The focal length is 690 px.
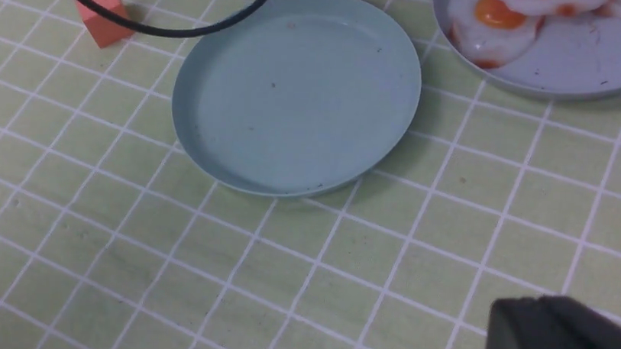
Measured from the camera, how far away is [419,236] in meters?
0.463

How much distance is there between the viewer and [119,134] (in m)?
0.544

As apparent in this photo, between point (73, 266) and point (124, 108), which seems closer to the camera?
point (73, 266)

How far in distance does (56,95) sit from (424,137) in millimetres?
307

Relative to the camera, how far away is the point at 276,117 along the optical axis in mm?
526

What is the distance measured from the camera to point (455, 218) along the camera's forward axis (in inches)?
18.36

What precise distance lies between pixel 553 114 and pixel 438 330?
7.01 inches

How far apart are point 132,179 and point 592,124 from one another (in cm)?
33.0

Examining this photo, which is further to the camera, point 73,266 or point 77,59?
point 77,59

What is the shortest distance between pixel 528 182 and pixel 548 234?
40mm

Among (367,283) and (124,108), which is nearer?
(367,283)

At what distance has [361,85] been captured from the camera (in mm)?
531

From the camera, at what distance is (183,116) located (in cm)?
52.7

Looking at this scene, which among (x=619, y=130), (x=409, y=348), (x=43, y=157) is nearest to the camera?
(x=409, y=348)

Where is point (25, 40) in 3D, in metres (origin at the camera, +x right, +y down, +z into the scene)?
(-0.258, -0.122, 0.615)

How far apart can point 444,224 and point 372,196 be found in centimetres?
5.2

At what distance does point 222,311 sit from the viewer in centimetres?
45.4

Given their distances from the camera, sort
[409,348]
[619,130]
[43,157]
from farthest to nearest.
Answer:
[43,157] → [619,130] → [409,348]

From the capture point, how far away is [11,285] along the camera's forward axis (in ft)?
1.593

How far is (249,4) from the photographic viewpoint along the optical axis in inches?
23.47

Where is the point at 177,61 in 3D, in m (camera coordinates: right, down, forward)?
(-0.111, -0.095, 0.575)

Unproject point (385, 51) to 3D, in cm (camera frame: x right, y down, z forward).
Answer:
(5.7, -9.5, 54.1)

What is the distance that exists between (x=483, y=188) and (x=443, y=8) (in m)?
0.158
